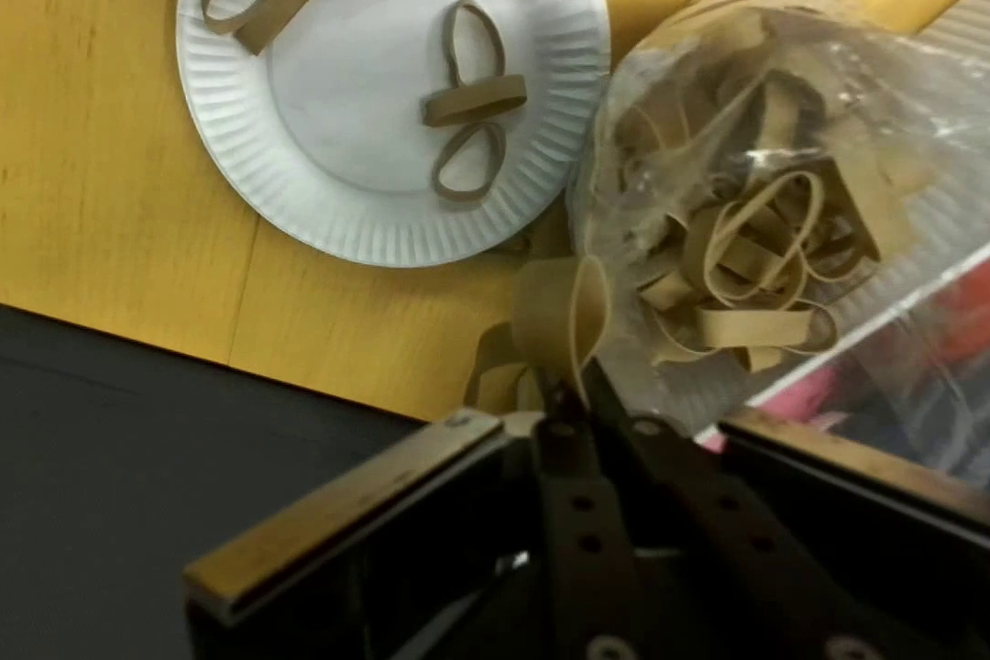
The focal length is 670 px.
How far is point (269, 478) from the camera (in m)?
0.504
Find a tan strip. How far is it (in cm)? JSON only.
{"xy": [467, 104], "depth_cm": 36.7}
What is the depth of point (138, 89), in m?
0.381
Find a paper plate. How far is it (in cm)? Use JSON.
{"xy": [321, 145], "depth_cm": 39.3}
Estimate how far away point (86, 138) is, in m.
0.401
